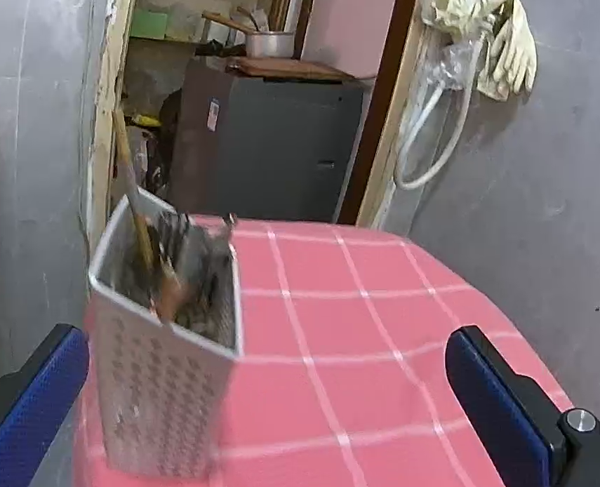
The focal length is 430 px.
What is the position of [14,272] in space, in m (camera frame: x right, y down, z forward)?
(-0.646, 0.080, 0.829)

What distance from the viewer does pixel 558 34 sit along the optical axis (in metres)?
0.730

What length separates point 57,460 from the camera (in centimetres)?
89.8

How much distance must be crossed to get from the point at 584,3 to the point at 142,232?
939 millimetres

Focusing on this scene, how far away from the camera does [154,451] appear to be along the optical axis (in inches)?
9.55

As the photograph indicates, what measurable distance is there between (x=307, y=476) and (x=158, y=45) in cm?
202.1

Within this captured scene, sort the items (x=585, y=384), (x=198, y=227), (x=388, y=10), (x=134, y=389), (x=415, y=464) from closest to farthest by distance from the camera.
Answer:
(x=134, y=389)
(x=198, y=227)
(x=415, y=464)
(x=585, y=384)
(x=388, y=10)

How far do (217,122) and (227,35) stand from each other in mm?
878

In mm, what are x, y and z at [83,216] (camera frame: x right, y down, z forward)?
(-464, -52, 847)

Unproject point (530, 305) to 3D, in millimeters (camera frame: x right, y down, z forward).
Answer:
(507, 145, 850)

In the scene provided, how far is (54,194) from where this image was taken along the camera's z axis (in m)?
0.791

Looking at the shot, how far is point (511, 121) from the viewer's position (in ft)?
2.902

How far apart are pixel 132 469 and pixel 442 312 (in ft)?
1.329

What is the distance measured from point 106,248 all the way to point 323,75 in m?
1.291

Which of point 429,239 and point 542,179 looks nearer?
point 542,179

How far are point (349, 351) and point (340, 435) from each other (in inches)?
4.71

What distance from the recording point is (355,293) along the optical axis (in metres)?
0.532

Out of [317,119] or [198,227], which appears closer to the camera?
[198,227]

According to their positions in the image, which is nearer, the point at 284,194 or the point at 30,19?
the point at 30,19

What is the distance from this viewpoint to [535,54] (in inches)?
30.91

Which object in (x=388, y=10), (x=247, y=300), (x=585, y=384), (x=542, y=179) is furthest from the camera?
(x=388, y=10)

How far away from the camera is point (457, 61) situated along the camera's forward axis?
0.865m

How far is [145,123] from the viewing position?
6.249 feet
